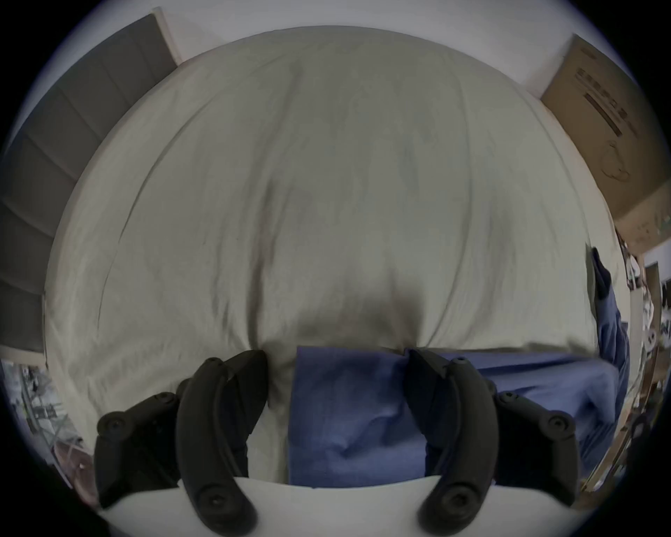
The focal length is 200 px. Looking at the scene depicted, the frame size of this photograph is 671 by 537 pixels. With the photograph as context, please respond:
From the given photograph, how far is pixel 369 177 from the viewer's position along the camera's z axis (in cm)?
10.6

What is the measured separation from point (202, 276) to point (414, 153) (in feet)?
0.49

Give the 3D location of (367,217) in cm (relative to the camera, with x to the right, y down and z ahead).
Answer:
(1.6, -2.6, 9.9)

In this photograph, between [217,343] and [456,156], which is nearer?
[217,343]

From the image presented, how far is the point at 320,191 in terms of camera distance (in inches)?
4.07

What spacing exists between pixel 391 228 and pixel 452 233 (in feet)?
0.12

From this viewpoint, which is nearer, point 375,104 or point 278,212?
point 278,212

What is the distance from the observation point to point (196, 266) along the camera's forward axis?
3.69 inches

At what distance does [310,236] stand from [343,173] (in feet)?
0.14

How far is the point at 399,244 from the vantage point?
96 mm

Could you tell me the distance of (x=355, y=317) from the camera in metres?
0.09

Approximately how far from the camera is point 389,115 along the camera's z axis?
12.3 cm

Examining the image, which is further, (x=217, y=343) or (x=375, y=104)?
(x=375, y=104)

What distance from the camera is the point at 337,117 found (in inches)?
4.75

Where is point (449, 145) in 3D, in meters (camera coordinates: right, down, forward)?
(0.087, -0.095, 0.116)

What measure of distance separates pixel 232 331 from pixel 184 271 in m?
0.05

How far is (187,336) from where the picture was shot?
0.09 metres

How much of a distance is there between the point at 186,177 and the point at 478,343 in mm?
223

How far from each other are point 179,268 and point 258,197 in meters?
0.06

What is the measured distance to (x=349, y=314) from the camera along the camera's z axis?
0.09 metres

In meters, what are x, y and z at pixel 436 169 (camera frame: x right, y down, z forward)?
(0.066, -0.066, 0.109)
